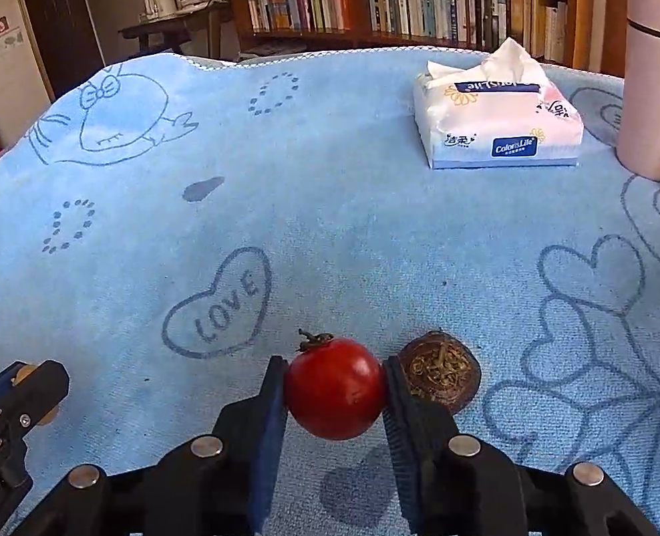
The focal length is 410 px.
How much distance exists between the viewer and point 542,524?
2.50 inches

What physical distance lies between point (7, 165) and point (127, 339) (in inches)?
11.00

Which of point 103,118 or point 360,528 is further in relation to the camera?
point 103,118

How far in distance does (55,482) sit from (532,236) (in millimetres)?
305

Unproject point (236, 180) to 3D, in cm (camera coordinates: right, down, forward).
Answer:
(-7.4, -6.9, 31.4)

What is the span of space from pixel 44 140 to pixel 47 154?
0.051ft

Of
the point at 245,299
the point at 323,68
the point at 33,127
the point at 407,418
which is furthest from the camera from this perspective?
the point at 323,68

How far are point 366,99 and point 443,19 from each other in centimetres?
107.6

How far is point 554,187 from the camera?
0.262 metres

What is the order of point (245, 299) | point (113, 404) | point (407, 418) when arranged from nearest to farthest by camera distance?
1. point (407, 418)
2. point (113, 404)
3. point (245, 299)

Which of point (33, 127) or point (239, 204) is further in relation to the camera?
point (33, 127)

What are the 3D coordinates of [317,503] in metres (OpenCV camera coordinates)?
(-0.005, 0.096, 0.148)

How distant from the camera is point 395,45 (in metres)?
1.306

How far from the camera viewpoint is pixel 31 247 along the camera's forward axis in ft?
0.918

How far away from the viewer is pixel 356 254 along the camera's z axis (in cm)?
24.1

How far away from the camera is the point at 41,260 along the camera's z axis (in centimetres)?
27.3

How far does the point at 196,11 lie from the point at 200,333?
6.705ft

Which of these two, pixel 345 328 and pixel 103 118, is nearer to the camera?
pixel 345 328

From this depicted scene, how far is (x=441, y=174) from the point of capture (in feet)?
0.941

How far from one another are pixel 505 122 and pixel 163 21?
7.382 ft

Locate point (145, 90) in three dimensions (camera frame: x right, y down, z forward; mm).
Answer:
(-206, -198, 396)

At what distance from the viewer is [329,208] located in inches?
10.71

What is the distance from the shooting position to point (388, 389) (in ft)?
0.342
